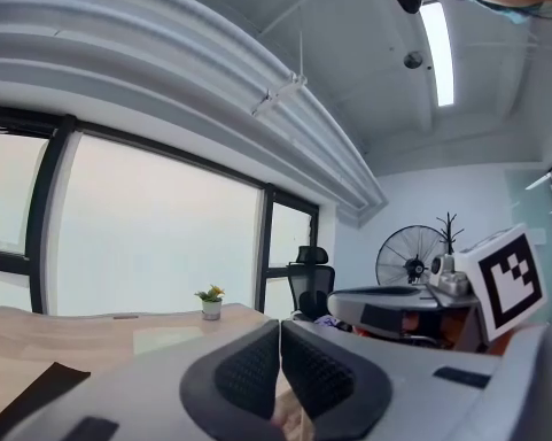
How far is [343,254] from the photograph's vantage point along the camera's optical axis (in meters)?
2.466

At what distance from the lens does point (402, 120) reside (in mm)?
2347

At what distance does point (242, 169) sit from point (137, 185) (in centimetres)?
83.8

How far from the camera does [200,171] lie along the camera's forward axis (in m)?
1.356

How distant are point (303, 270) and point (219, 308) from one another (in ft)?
3.041

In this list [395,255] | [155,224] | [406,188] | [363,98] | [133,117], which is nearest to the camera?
[133,117]

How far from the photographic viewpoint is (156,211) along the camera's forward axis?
1093 mm

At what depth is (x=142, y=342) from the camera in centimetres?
40.4

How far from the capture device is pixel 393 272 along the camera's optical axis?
4.766ft

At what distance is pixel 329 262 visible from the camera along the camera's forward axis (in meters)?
2.104

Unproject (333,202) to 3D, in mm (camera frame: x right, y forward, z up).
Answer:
(754, 2217, 241)

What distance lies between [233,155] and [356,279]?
2673mm

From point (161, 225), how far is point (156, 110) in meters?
0.747

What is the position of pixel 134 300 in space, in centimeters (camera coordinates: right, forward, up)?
(-95.8, 91.0, -52.0)

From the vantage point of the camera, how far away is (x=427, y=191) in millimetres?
2217

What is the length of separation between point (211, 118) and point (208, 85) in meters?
0.231

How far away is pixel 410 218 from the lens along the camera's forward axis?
2.336m

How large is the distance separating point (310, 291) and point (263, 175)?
1160 millimetres

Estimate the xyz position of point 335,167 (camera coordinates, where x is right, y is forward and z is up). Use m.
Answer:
(0.621, 1.736, 0.567)

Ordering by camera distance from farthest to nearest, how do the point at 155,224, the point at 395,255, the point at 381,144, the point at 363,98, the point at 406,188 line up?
the point at 381,144
the point at 406,188
the point at 363,98
the point at 395,255
the point at 155,224

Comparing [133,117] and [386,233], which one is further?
[386,233]

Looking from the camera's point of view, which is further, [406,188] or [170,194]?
[406,188]

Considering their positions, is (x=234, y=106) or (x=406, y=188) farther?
(x=406, y=188)
